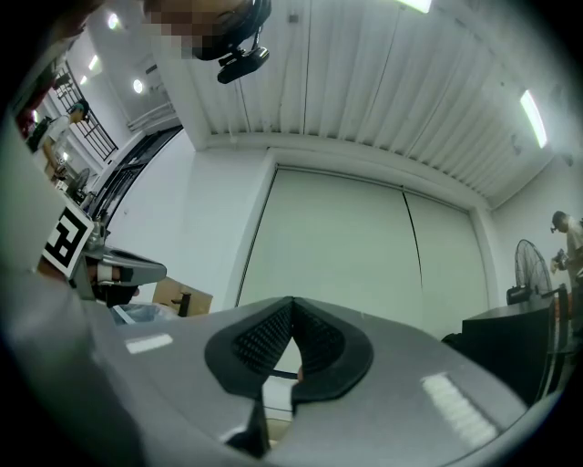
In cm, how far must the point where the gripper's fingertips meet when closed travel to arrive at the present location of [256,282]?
110.0

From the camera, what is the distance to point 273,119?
1.394m

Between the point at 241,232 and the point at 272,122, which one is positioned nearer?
the point at 241,232

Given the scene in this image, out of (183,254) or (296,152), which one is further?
(296,152)

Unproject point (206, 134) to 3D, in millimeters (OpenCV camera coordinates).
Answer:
(-1246, -1386, 1548)

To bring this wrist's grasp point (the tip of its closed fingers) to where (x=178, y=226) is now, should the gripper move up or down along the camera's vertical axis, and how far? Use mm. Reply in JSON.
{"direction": "up", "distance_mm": 92}

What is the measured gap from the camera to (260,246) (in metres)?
1.226

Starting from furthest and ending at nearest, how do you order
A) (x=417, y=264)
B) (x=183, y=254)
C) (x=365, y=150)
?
1. (x=365, y=150)
2. (x=417, y=264)
3. (x=183, y=254)

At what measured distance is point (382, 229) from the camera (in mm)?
1283

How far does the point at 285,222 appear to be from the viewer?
1328 millimetres

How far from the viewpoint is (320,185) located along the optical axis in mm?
1523

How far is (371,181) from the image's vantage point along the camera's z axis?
1539mm

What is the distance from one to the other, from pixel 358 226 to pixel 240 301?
1285mm

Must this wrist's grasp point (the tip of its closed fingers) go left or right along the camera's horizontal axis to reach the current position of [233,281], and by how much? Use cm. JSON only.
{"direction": "left", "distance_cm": 44.4}

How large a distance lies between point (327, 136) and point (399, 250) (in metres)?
1.551

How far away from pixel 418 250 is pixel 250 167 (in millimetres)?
2075

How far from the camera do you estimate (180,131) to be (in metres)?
2.053

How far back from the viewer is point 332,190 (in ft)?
4.899

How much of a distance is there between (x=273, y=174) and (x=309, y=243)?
3.147 feet

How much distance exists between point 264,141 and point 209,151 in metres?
0.816

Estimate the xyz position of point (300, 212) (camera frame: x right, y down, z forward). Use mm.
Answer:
(75, -188, 1375)

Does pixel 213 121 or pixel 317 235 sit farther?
pixel 213 121

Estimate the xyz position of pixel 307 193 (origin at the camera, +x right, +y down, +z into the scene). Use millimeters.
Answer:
(161, -404, 1472)

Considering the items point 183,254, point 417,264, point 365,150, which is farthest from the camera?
point 365,150

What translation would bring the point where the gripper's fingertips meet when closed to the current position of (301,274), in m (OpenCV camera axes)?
(0.084, 0.312, 1.013)

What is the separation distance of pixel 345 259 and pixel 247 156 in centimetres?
158.6

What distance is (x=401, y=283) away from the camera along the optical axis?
3.444 ft
